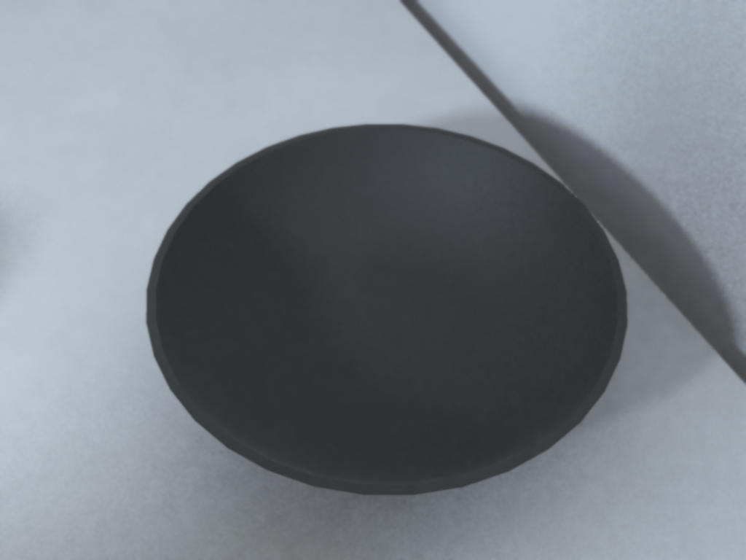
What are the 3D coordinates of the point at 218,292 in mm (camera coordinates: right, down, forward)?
(-53, 4, 286)

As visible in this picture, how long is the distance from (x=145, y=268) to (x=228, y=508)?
10.5 centimetres

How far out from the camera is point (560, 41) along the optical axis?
33.9cm

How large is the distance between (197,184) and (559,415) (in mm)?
182

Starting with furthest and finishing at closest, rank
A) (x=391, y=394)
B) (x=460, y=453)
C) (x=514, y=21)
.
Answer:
(x=514, y=21), (x=391, y=394), (x=460, y=453)

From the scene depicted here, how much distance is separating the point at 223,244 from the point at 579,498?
146 millimetres

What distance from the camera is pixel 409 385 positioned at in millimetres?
276

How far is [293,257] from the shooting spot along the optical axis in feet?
1.01

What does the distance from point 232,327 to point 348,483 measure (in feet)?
0.28

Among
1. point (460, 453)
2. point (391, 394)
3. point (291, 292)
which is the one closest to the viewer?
point (460, 453)

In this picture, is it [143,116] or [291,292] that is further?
[143,116]

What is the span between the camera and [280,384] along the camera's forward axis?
276 mm

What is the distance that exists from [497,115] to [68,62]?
0.677ft

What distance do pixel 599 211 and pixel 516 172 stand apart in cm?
6.9

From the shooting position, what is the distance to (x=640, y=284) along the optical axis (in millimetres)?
310

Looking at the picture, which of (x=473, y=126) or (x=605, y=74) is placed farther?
(x=473, y=126)

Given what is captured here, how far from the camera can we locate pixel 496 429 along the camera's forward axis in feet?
0.84

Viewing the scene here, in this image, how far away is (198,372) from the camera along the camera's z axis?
0.841 ft

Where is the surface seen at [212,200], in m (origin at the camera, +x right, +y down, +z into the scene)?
(-0.056, -0.028, 0.290)

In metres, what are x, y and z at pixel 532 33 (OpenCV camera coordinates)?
(0.068, -0.105, 0.355)

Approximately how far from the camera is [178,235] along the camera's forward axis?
27.8 centimetres

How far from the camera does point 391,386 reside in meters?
0.28
